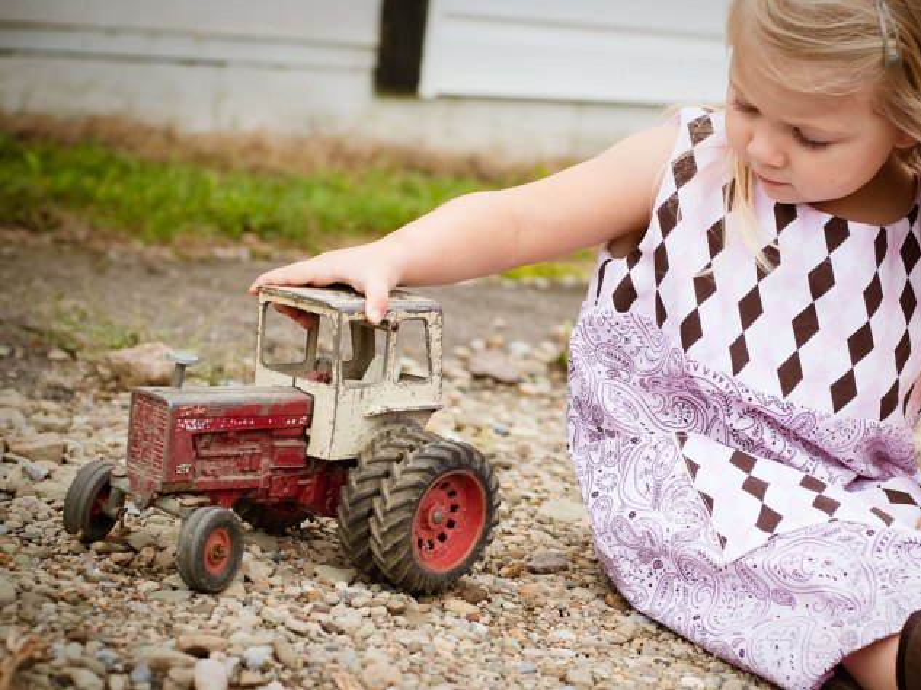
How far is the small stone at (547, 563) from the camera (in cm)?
256.8
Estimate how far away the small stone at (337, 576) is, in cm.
218.9
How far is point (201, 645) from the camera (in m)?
1.850
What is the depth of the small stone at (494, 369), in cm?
395.9
